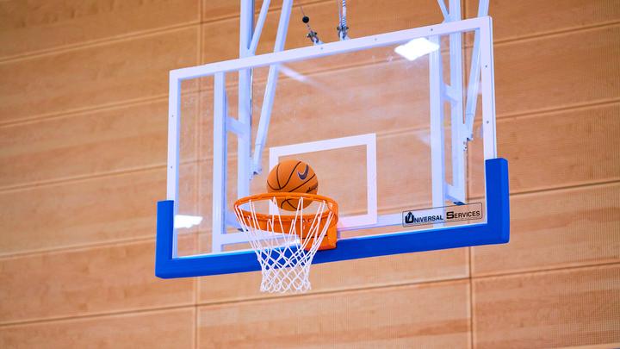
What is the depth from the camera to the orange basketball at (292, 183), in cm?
473.8
